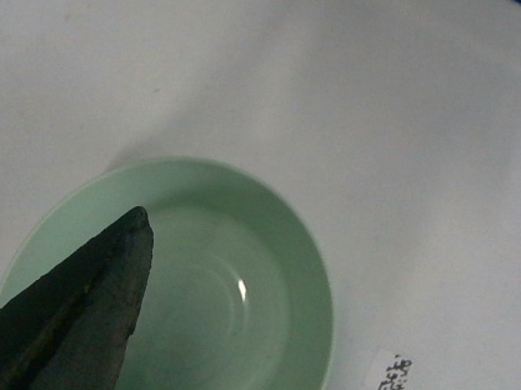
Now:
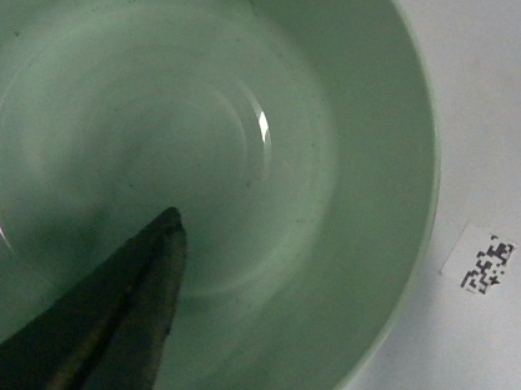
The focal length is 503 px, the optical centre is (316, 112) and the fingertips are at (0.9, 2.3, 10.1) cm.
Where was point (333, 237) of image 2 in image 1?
[288, 366]
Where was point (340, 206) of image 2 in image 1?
[292, 345]
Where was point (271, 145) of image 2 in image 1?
[249, 307]
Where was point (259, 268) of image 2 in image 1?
out of view
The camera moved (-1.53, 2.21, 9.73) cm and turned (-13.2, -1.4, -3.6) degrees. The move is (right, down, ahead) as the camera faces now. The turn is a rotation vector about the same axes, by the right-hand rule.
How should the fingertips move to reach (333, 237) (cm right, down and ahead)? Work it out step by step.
Match in image 1: (288, 366)
Lens distortion: small
With the camera's turn undone = (288, 366) rotated by (13.2, 1.4, 3.6) degrees = (291, 232)
Disparity in x = 291 − 333 = -42 px
Pixels from centre = 291 − 316 = -25 px
Depth = (focal length × move right − pixels from centre × move ahead) / disparity = (503 × (-1.53) − (-25) × 9.73) / (-42) = (-769.59 − (-243.25)) / (-42) = -526.34 / (-42) = 12.5 cm
Right of the camera = (x − centre x) × depth / focal length = (333 − 316) × 12.5 / 503 = 0.4 cm
Down from the camera = (y − centre y) × depth / focal length = (237 − 112) × 12.5 / 503 = 3.1 cm
Offset = (right, down, depth) − fingertips = (0.4, 3.1, 12.5) − (0.9, 2.3, 10.1) = (-0.5, 0.8, 2.4) cm
Between the fingers? no
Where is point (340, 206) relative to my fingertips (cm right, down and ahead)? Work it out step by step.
Match in image 1: (292, 345)
Lens distortion: small
With the camera's turn undone = (292, 345) rotated by (13.2, 1.4, 3.6) degrees = (296, 214)
Disparity in x = 296 − 340 = -44 px
Pixels from centre = 296 − 316 = -20 px
Depth = (focal length × move right − pixels from centre × move ahead) / disparity = (503 × (-1.53) − (-20) × 9.73) / (-44) = (-769.59 − (-194.6)) / (-44) = -574.99 / (-44) = 13.1 cm
Right of the camera = (x − centre x) × depth / focal length = (340 − 316) × 13.1 / 503 = 0.6 cm
Down from the camera = (y − centre y) × depth / focal length = (206 − 112) × 13.1 / 503 = 2.4 cm
Offset = (right, down, depth) − fingertips = (0.6, 2.4, 13.1) − (0.9, 2.3, 10.1) = (-0.3, 0.1, 3.0) cm
Between the fingers? no
